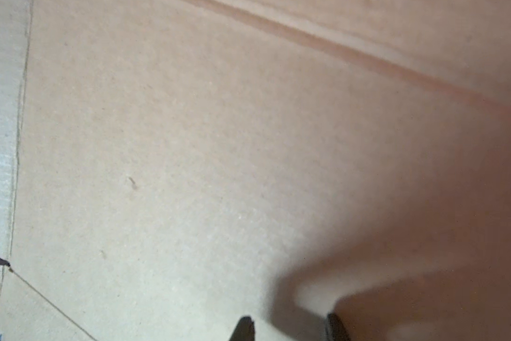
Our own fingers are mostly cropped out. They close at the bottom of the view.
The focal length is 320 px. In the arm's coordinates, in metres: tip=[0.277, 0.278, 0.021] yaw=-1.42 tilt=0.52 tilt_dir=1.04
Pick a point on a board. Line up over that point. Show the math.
Board: pixel (229, 125)
Spot straight below the gripper: (289, 320)
Gap right in the image ≈ -0.019 m
Gap up in the image ≈ 0.057 m
Image right, in the arm's axes = (cos(yaw), sin(yaw)) = (cos(-1.42), sin(-1.42)) = (0.150, -0.989)
Image up, in the arm's axes = (-sin(yaw), cos(yaw)) = (0.989, 0.150)
Move = gap right · image right + gap up · image up = -0.019 · (0.150, -0.989) + 0.057 · (0.989, 0.150) = (0.054, 0.027) m
Target = tip + move = (0.277, 0.278) + (0.054, 0.027) = (0.331, 0.305) m
Length of the move = √(0.054² + 0.027²) = 0.060 m
Lined up already (within 0.02 m)? 0.060 ≥ 0.02, so no
